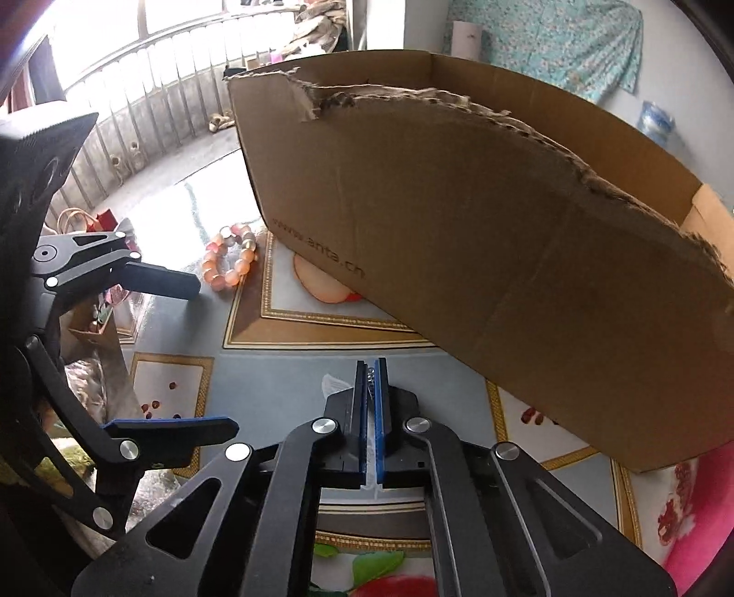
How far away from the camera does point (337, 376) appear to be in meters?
0.156

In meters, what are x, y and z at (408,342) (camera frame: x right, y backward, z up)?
(0.018, -0.168, -0.017)

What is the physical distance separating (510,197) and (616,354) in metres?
0.071

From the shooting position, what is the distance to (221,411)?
14.1cm

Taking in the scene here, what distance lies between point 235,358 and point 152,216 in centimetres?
25.5

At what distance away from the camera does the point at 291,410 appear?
0.470 ft

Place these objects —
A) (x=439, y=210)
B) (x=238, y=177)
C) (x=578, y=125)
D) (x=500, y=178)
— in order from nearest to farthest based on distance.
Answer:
1. (x=500, y=178)
2. (x=439, y=210)
3. (x=578, y=125)
4. (x=238, y=177)

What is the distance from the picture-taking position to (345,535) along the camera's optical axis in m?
0.108

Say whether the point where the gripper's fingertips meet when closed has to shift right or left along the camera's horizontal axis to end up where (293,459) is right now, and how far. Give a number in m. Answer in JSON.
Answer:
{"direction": "left", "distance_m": 0.026}

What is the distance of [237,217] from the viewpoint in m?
0.238

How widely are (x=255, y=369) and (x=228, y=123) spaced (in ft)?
8.450

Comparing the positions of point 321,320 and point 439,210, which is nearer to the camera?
point 439,210

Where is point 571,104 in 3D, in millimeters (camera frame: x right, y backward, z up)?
(171, -158, 184)

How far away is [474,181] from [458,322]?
0.245 feet

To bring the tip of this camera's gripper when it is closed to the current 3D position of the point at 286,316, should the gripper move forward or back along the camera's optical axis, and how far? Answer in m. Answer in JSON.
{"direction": "forward", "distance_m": 0.048}

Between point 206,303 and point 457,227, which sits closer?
point 457,227

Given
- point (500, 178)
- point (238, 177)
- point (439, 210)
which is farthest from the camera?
point (238, 177)

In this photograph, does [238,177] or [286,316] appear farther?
[238,177]

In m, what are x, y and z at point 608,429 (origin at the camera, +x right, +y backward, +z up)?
(0.122, -0.106, -0.062)

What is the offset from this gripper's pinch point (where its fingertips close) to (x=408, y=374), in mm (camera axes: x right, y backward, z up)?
(16, -28, 2)

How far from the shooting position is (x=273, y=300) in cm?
18.4

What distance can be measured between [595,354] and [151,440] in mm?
177

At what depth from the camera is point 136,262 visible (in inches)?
5.49

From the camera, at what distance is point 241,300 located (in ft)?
0.604

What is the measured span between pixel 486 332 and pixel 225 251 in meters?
0.201

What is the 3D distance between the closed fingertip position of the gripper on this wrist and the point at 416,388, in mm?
31

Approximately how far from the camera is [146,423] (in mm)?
80
